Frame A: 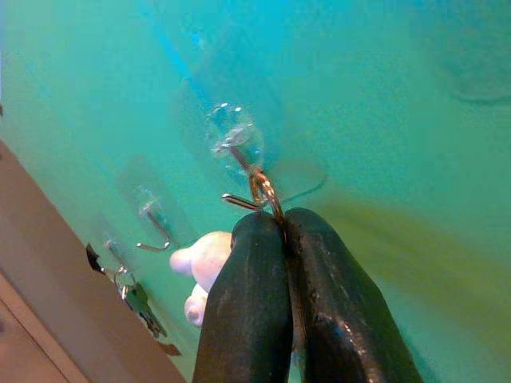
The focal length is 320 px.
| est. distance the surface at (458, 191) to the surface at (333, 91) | 4.0 cm |
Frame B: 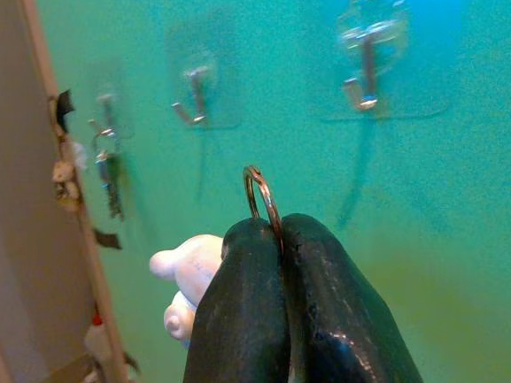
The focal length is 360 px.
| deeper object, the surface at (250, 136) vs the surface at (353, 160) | the surface at (250, 136) |
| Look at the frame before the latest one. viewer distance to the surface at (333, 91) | 8.6 cm |
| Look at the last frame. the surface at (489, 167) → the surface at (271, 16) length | 9.9 cm |
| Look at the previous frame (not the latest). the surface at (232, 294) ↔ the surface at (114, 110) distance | 12.9 cm |
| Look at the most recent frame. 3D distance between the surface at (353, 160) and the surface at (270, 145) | 4.1 cm |
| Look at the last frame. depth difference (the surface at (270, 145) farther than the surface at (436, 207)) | 4.0 cm |
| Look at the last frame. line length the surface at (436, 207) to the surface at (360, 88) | 4.9 cm |
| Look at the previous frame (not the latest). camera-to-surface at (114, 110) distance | 15.8 cm |
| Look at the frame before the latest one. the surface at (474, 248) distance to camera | 8.5 cm |
